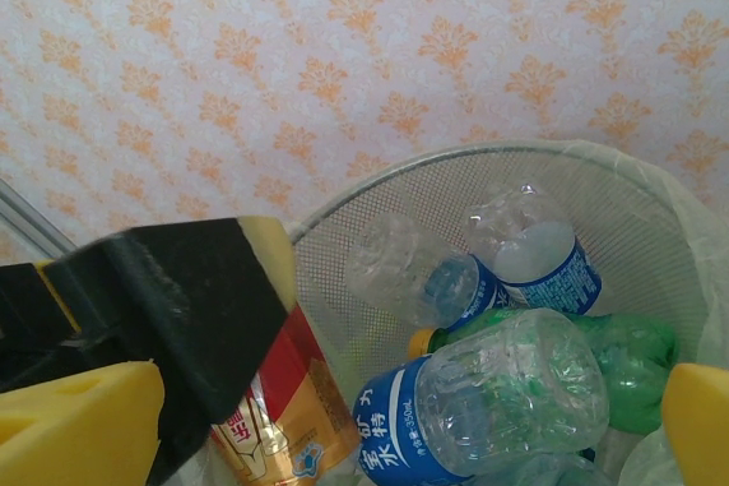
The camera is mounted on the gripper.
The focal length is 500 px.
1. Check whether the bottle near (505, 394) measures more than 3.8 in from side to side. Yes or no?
no
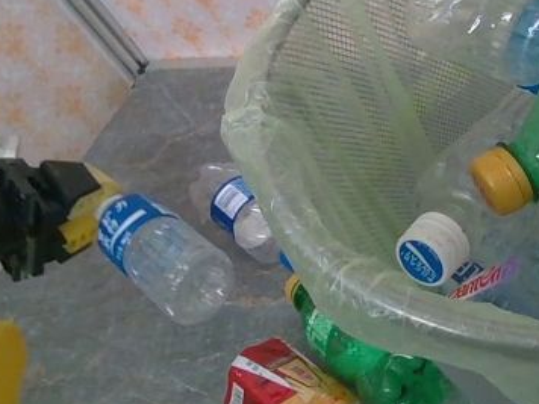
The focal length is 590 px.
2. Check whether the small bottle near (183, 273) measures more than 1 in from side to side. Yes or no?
yes
